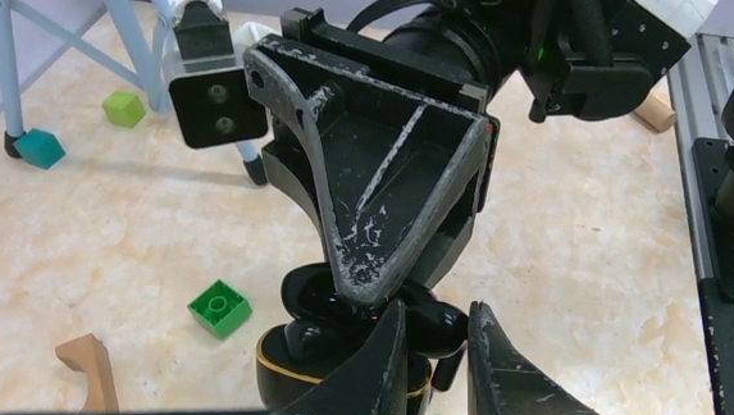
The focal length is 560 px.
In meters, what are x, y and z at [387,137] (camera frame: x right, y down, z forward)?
(0.008, -0.026, 0.208)

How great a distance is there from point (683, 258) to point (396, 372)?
429 millimetres

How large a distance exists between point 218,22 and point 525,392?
0.23m

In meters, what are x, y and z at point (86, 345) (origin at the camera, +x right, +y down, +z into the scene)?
(-0.196, 0.098, 0.411)

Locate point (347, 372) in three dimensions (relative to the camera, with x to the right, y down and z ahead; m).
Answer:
(-0.003, 0.029, 0.097)

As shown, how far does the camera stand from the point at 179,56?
0.858 feet

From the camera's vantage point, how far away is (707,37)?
0.66 meters

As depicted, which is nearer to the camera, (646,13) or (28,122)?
(646,13)

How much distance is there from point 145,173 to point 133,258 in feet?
0.34

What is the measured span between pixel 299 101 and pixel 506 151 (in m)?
0.39

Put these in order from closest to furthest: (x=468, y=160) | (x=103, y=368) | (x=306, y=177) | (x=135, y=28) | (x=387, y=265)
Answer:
(x=387, y=265)
(x=468, y=160)
(x=306, y=177)
(x=103, y=368)
(x=135, y=28)

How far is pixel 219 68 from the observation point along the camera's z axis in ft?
0.86

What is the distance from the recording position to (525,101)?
60.5 cm

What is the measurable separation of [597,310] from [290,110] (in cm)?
32.0

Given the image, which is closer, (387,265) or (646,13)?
(387,265)

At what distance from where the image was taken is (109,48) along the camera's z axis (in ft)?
2.35

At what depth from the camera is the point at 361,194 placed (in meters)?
0.19

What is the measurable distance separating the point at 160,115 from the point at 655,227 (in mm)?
511

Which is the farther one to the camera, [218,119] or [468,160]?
[218,119]

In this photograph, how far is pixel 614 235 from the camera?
472mm

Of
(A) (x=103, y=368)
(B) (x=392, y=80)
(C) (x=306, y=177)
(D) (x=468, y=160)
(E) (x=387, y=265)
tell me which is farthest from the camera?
(A) (x=103, y=368)

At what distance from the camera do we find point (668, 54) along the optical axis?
0.27 metres

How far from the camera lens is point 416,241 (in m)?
0.17
